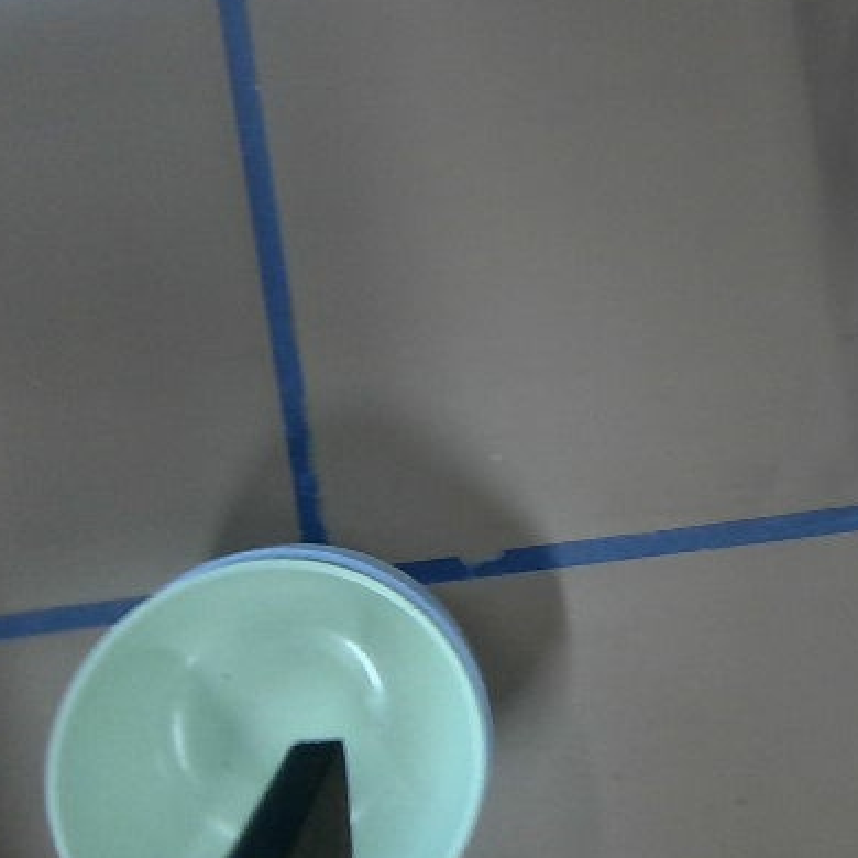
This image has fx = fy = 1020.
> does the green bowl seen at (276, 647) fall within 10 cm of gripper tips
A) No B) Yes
A
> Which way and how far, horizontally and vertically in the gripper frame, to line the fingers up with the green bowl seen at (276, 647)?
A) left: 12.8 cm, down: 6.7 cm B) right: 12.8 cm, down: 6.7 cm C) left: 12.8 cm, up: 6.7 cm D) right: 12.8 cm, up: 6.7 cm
A
